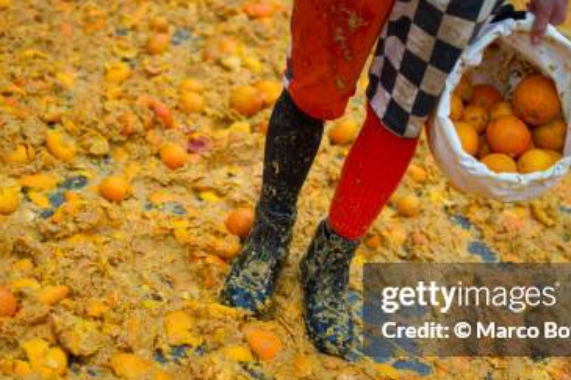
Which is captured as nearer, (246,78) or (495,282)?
(495,282)

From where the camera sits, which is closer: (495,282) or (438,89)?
(438,89)

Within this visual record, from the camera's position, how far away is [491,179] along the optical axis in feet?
4.67

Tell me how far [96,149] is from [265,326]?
983 mm

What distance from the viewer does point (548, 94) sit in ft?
5.15

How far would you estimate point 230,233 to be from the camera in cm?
222

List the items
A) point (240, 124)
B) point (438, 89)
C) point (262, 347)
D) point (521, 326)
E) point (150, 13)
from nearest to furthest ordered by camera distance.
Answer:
point (438, 89) → point (262, 347) → point (521, 326) → point (240, 124) → point (150, 13)

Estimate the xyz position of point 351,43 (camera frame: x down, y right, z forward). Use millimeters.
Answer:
(-340, 152, 1485)

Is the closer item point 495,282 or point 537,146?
point 537,146

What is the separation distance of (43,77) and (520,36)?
1967 millimetres

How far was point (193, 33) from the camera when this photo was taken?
319 cm

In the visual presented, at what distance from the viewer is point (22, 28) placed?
289 centimetres

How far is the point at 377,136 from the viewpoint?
1.66 meters

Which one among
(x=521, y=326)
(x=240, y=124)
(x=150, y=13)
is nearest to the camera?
(x=521, y=326)

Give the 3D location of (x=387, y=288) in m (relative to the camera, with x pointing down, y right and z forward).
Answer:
(0.35, 0.36, 2.26)

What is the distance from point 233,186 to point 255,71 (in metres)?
0.80

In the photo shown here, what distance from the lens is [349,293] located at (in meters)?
2.21

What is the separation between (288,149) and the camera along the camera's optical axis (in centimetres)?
179

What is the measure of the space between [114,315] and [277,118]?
75 cm

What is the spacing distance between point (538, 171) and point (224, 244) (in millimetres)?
1049

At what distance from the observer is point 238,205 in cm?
236

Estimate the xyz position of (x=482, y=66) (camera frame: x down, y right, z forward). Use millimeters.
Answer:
(-324, 518, 1687)

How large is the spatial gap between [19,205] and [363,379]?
1.28 m
